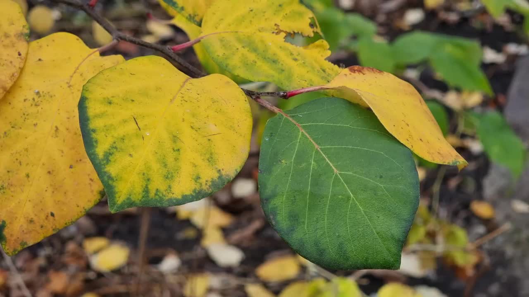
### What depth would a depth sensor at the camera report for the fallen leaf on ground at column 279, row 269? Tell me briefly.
Looks like 55.8 centimetres.

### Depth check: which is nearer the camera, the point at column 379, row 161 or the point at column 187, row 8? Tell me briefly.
Closer: the point at column 379, row 161

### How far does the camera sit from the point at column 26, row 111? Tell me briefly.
19.3 centimetres or so.

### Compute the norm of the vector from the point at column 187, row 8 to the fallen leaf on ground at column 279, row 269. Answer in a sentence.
It's about 38.4 centimetres.

